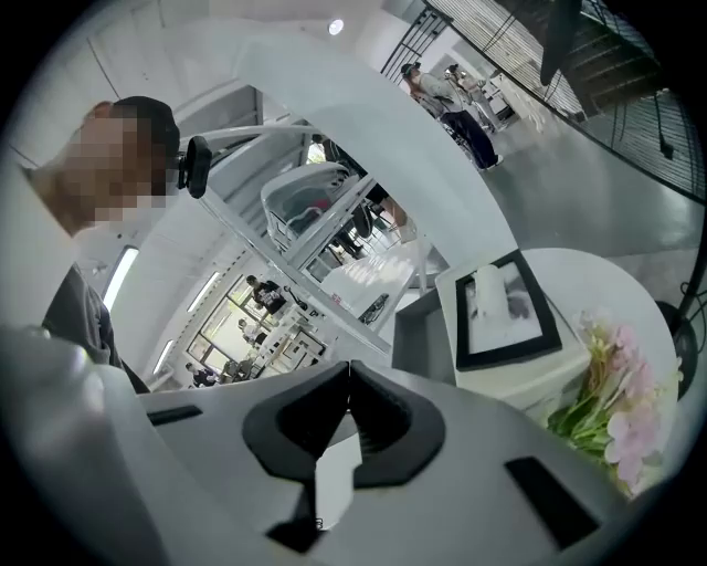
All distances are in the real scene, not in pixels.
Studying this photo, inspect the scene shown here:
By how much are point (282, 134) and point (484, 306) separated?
0.905 meters

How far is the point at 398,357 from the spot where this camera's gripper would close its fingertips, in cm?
24.5

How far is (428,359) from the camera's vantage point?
11.49 inches

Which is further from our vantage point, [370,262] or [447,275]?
[370,262]

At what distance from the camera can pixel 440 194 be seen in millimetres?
483

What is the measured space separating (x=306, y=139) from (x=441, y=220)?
0.802 m

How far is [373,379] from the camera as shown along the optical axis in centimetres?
7.7

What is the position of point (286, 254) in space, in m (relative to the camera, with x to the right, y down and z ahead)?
(-0.212, -0.080, 0.492)

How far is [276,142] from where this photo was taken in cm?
57.7

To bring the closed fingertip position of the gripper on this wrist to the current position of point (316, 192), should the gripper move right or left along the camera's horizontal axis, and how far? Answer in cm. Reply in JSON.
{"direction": "left", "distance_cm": 13.1}

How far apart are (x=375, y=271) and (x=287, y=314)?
1.623 metres

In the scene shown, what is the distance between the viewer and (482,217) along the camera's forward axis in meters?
0.495

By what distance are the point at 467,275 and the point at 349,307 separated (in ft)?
2.442

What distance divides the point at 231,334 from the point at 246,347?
2.088ft

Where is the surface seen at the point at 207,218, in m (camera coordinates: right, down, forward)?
(-2.519, -1.061, 2.194)

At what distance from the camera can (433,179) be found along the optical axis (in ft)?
1.504

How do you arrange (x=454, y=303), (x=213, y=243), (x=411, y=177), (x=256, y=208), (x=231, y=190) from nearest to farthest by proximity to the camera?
(x=454, y=303), (x=411, y=177), (x=231, y=190), (x=256, y=208), (x=213, y=243)

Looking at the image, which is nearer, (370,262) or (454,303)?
(454,303)

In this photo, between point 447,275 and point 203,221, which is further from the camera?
point 203,221

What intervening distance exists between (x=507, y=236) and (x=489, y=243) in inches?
5.83

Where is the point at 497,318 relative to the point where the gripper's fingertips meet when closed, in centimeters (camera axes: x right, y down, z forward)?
(16.3, -1.1, 4.2)

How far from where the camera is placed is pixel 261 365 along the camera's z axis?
3.121 m

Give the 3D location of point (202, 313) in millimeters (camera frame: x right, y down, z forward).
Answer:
(-4618, 996, 3977)

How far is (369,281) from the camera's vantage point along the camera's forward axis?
1.016 meters

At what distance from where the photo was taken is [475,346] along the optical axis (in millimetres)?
166

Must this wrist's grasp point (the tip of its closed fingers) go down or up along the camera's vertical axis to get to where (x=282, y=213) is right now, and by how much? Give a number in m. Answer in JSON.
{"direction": "up", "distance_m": 0.290}

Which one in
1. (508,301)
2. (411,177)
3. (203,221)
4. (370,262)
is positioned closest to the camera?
(508,301)
